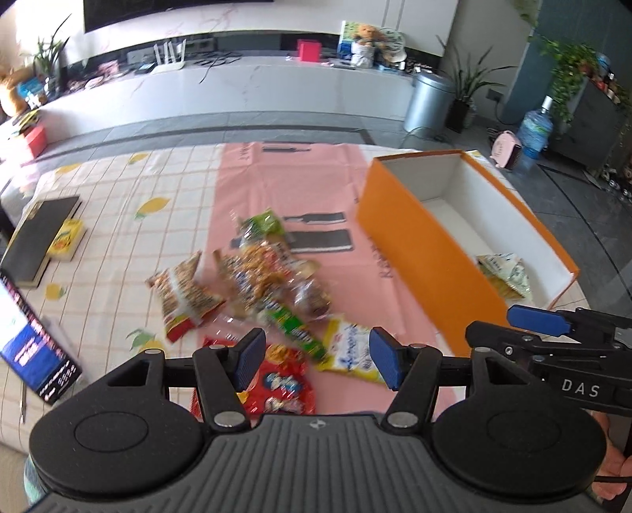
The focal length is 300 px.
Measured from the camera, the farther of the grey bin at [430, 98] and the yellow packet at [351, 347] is the grey bin.
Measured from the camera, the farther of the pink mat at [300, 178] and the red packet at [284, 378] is the pink mat.
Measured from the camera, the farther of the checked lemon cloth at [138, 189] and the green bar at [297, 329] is the checked lemon cloth.
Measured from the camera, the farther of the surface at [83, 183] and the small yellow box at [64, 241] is the surface at [83, 183].
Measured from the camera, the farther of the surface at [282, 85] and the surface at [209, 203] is the surface at [282, 85].
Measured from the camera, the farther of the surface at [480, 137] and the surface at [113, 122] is the surface at [480, 137].
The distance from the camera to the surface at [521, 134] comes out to 1856 millimetres.
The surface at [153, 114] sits 1405 millimetres from the camera.
